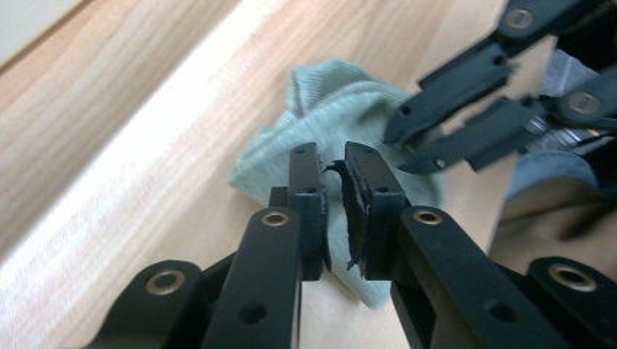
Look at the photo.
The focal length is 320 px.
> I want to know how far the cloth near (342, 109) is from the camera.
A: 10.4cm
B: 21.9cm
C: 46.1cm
A
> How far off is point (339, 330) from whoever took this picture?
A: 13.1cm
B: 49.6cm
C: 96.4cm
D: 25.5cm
A
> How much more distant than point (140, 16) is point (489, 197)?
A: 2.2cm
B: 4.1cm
B
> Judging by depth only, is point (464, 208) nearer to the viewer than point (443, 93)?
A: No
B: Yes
A
